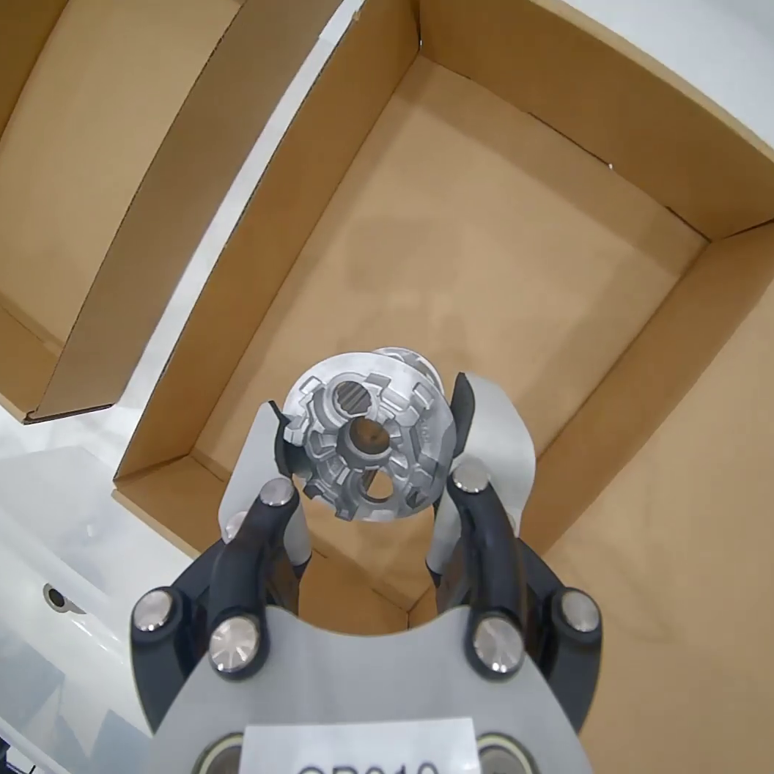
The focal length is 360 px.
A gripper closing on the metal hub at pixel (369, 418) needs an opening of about 0.048 m.
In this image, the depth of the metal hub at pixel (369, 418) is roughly 0.111 m.
